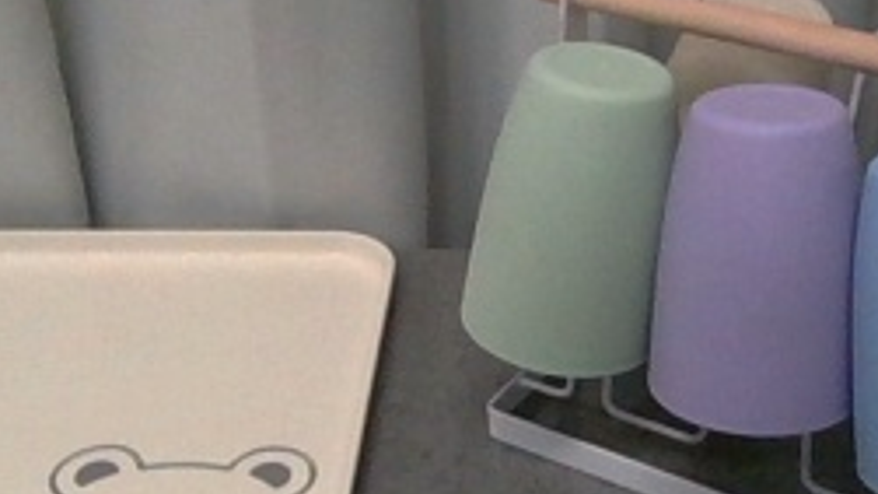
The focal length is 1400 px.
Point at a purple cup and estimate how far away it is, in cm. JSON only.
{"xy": [764, 197], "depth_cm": 45.3}
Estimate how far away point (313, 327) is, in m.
0.645
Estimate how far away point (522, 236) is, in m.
0.505
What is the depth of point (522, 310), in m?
0.513
